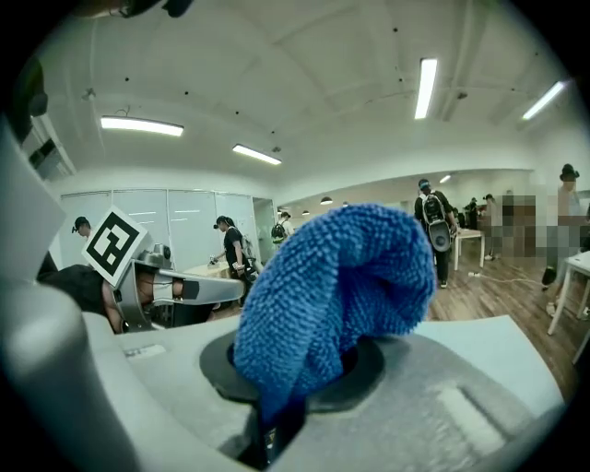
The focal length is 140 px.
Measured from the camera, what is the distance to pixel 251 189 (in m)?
3.822

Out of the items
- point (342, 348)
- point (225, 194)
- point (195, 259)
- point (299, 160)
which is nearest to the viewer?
point (342, 348)

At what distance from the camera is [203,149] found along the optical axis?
2595 mm

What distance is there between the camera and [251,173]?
12.502 ft

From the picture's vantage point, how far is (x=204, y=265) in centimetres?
247.1

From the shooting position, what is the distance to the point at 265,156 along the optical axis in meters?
2.557

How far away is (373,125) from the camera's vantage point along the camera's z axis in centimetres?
264.9

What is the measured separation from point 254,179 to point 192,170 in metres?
1.811

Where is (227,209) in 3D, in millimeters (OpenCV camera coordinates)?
(-1703, -668, 3194)

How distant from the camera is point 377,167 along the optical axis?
9.528 feet

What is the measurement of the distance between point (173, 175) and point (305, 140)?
3321 mm

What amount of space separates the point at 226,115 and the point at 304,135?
1.973 m

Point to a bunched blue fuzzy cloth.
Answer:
[336,277]

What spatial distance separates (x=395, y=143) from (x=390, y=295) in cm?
410.3

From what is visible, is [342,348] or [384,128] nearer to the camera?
[342,348]

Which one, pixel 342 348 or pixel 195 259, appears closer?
pixel 342 348

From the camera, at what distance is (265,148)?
342.3 cm

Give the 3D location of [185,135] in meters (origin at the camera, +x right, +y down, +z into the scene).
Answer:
(-2.314, -2.115, 2.066)
